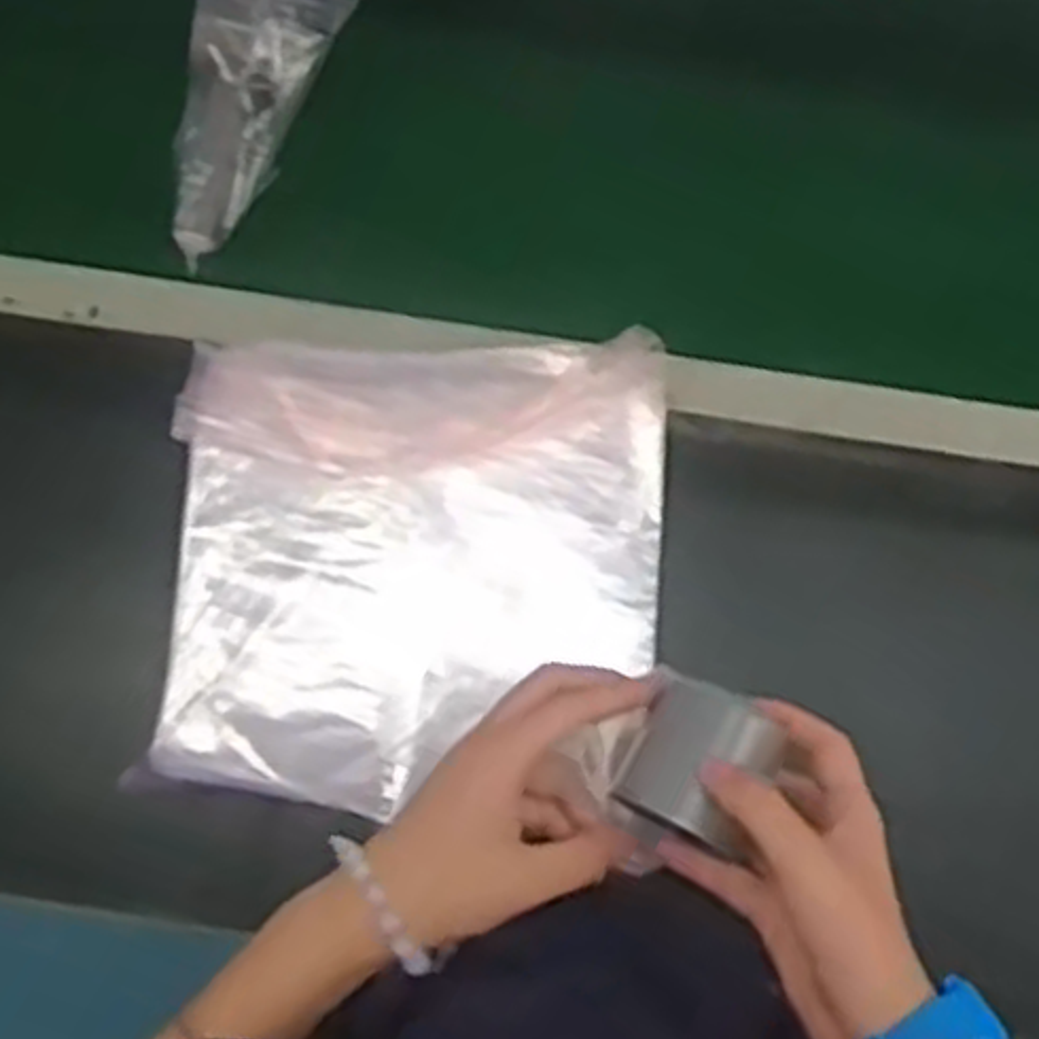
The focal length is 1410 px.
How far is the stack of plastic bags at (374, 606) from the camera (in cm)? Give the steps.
Endpoints: (175, 583), (659, 583)
Real size ≈ 25.9 cm
Size in pixels = 659 - 175 = 484 px
Depth = focal length * real size / size in pixels = 1410 * 25.9 / 484 = 75.5 cm
